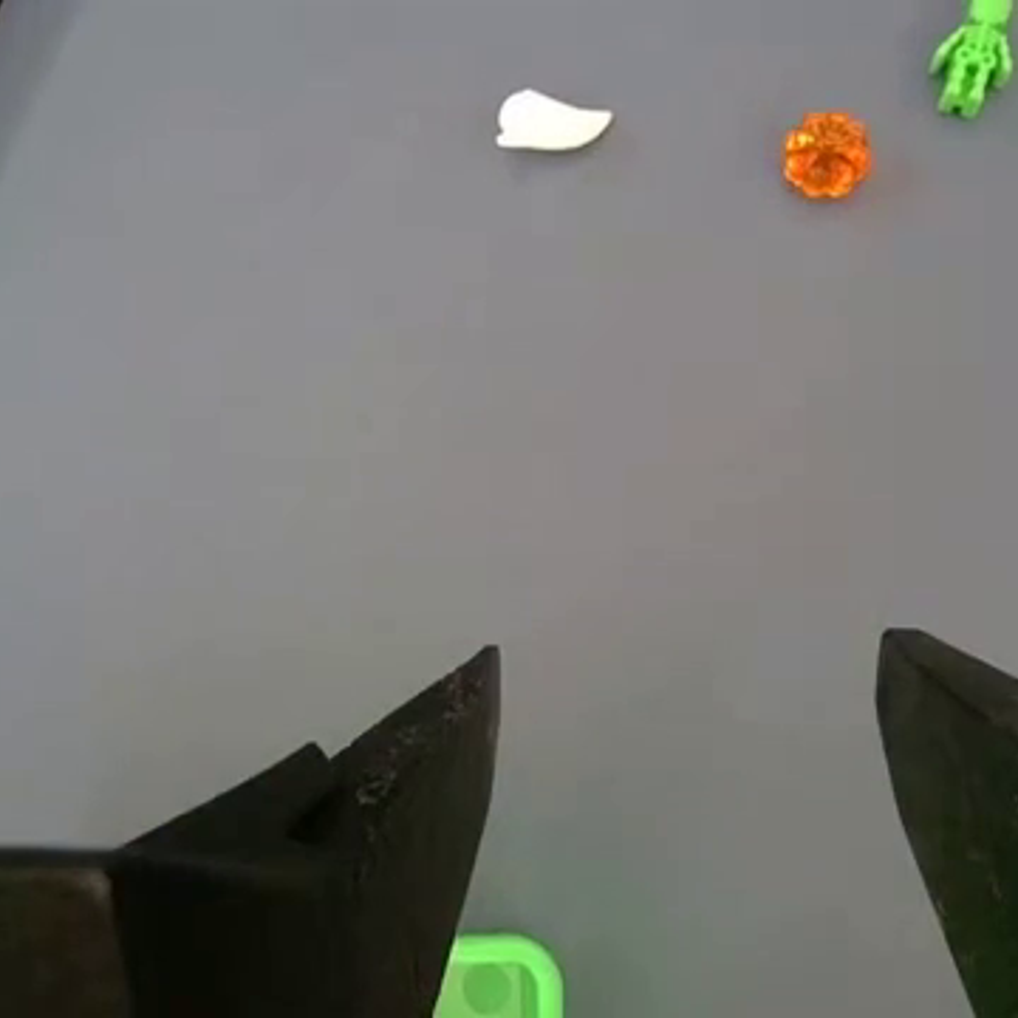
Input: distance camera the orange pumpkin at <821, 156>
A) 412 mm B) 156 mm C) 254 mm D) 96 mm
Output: C
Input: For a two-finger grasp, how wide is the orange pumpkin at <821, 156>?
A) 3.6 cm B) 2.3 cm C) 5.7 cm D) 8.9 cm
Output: B
